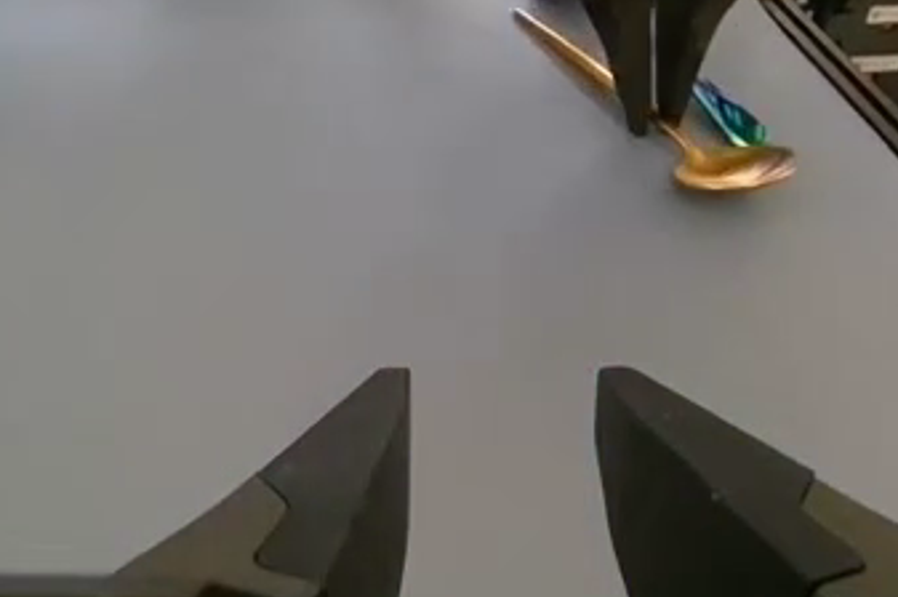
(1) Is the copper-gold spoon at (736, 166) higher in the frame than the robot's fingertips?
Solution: yes
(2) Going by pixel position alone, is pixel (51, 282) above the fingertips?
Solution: yes
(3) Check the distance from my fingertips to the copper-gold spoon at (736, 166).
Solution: 11.6 in
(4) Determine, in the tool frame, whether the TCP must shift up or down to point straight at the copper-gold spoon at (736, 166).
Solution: down
